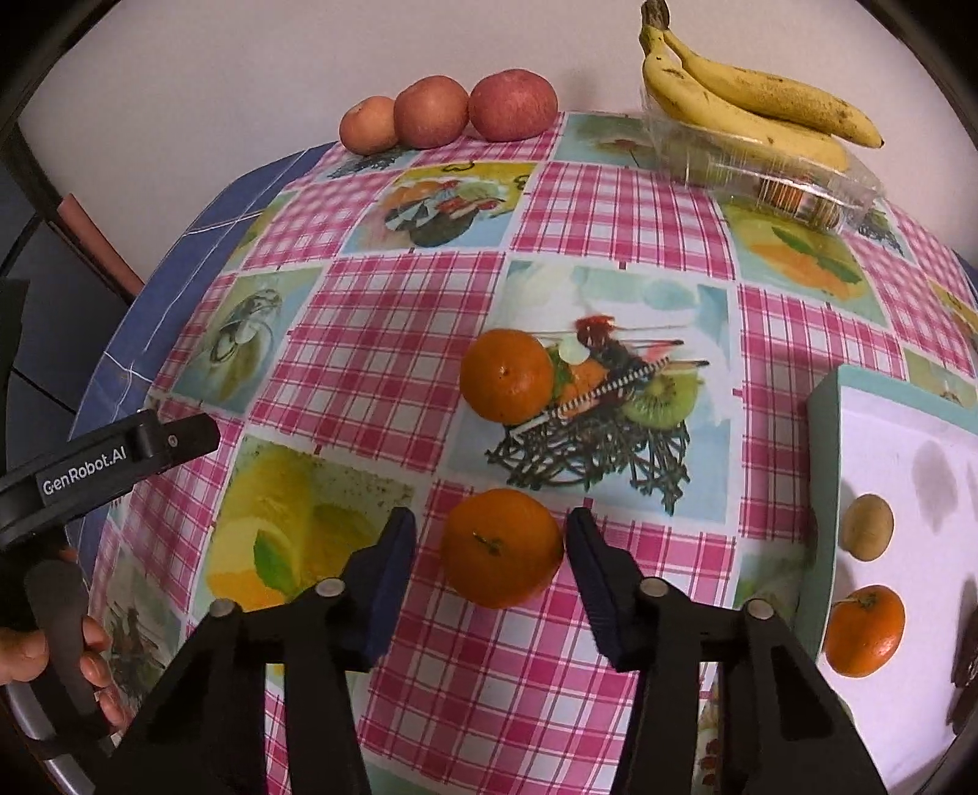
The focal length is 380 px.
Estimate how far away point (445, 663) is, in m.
0.12
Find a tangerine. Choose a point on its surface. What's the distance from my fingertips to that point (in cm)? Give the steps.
Where the fingertips would meet: pixel (490, 523), depth ≈ 12.9 cm
Tangerine: pixel (500, 542), depth ≈ 10.2 cm
Ahead = object depth - fingertip depth = 10.2 - 12.9 = -2.7 cm
Right of the fingertips ≈ 0.3 cm
Down from the fingertips ≈ -0.2 cm
Distance = √(ahead² + right² + down²) = √((-2.7)² + 0.3² + (-0.2)²) = 2.7 cm
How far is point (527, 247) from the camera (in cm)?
18.7
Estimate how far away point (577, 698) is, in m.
0.10
